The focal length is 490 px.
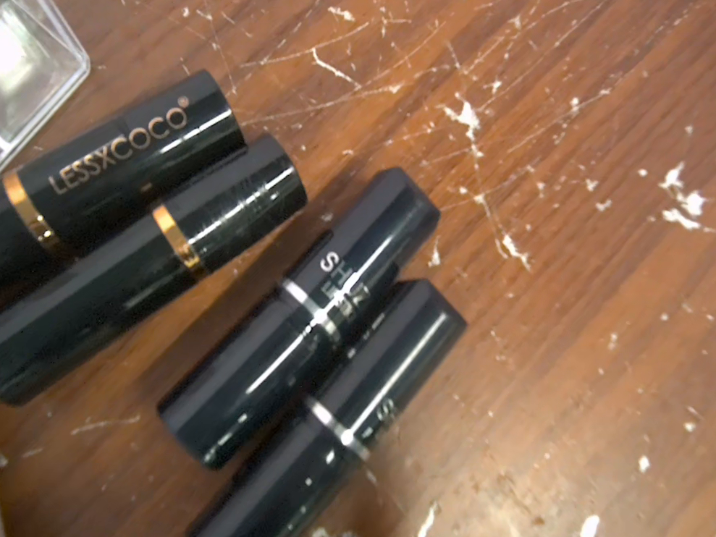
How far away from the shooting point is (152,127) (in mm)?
110

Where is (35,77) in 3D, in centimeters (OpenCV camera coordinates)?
(-8.1, -4.4, 12.1)

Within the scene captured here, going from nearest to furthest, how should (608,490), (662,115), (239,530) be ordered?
(239,530) → (608,490) → (662,115)

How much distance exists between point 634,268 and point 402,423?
0.080m

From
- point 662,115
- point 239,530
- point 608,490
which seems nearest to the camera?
point 239,530

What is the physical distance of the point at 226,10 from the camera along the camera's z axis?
0.139 m

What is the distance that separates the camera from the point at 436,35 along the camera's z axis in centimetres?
14.7

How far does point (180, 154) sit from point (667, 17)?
15.4 cm

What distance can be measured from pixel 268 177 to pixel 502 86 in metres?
0.078

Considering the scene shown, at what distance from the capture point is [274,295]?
0.365ft

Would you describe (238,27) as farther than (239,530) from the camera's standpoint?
Yes

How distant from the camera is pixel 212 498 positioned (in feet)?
0.381

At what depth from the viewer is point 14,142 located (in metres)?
0.122

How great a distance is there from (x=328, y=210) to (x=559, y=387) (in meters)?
0.078

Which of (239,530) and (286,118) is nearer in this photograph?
(239,530)

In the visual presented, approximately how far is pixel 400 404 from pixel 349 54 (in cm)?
9.2

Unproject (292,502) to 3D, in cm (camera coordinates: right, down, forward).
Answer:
(-1.4, 4.7, 10.3)

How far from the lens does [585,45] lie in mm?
154

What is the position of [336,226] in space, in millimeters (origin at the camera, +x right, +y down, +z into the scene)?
(-5, -9, 116)

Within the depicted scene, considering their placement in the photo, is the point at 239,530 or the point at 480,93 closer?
the point at 239,530

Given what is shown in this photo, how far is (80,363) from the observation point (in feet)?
0.353

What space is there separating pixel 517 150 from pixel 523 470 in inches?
3.28

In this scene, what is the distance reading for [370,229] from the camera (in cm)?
11.5
